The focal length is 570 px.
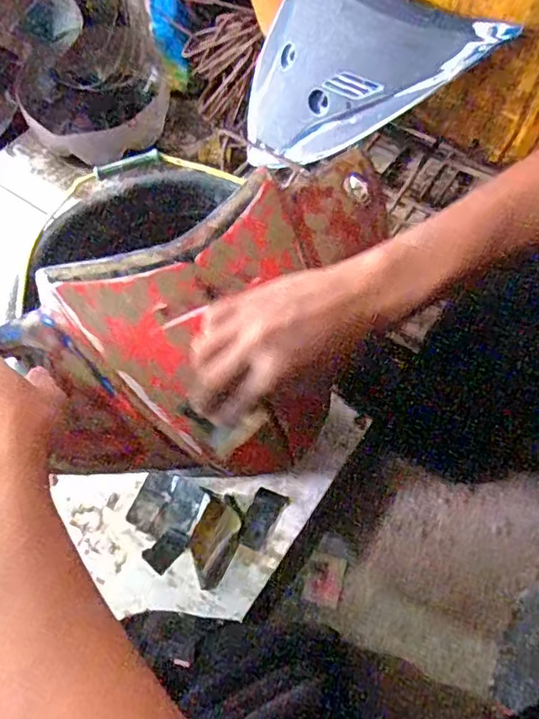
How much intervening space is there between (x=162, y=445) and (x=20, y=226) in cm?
67.1

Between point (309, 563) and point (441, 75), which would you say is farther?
point (309, 563)

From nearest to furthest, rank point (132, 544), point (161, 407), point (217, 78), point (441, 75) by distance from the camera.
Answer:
point (161, 407)
point (441, 75)
point (132, 544)
point (217, 78)

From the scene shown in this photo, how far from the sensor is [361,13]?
1.963 ft

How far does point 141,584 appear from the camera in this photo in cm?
68.9

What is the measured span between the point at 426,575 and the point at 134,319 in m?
0.534

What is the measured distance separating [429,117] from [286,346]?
479 mm

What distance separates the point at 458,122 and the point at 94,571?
2.293 feet

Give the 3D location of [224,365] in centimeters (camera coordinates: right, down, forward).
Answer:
(-2.9, 0.4, 36.6)

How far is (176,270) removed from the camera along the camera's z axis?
40.9cm

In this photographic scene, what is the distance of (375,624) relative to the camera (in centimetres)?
69.4

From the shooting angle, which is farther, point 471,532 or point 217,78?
point 217,78

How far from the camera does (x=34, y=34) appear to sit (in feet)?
3.374

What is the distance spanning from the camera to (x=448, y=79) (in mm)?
602

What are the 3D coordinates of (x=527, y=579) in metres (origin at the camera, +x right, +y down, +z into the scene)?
(0.326, 0.279, 0.722)

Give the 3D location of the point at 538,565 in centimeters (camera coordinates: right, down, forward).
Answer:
(34.5, 26.4, 73.1)

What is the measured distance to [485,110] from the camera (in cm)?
65.2

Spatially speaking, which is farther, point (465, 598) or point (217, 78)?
point (217, 78)

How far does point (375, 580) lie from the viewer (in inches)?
28.48

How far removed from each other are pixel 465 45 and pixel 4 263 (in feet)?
2.357

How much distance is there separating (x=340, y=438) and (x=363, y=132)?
385 mm

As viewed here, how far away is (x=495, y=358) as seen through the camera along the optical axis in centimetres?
45.6

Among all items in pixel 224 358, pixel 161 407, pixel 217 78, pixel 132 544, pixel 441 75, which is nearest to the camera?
pixel 224 358
